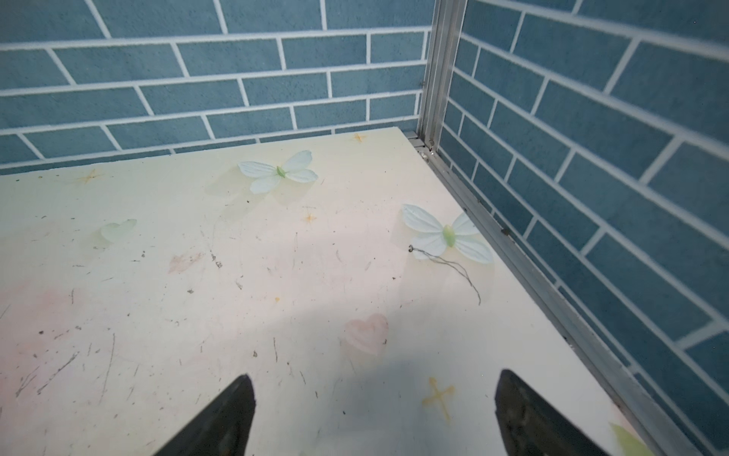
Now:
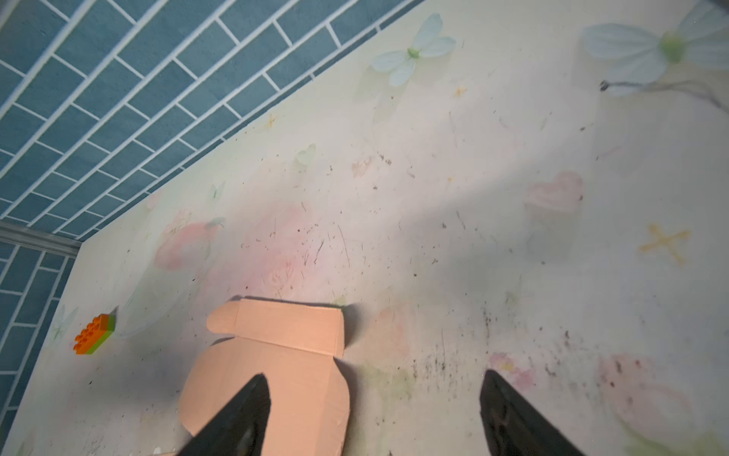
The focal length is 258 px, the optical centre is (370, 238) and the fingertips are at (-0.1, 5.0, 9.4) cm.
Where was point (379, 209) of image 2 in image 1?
[184, 320]
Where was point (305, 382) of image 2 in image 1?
out of view
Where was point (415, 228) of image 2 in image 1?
[221, 353]
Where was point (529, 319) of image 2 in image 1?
out of view
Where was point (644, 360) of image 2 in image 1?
out of view
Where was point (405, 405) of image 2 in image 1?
out of view
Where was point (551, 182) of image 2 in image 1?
[365, 321]
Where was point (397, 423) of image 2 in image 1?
out of view
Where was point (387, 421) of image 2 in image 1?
out of view
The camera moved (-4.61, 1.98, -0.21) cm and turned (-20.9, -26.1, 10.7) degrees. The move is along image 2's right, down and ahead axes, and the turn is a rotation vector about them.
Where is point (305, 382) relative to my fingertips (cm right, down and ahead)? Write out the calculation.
In image 1: out of view, so can't triangulate
Estimated depth ≈ 24.2 cm
Right of the camera ≈ -6.1 cm
Down from the camera ≈ 12.7 cm
From the fingertips = (right, down, depth) - fingertips = (-6.1, 12.7, 24.2) - (-0.1, 5.0, 9.4) = (-6.0, 7.7, 14.8) cm
Between the fingers? no
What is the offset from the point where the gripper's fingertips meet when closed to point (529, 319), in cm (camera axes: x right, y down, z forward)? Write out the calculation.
In image 1: out of view, so can't triangulate
Estimated depth ≈ 18.3 cm
Right of the camera ≈ 11.3 cm
Down from the camera ≈ 5.3 cm
From the fingertips = (right, down, depth) - fingertips = (11.3, 5.3, 18.3) - (-0.1, 5.0, 9.4) = (11.4, 0.3, 8.9) cm
Between the fingers? no
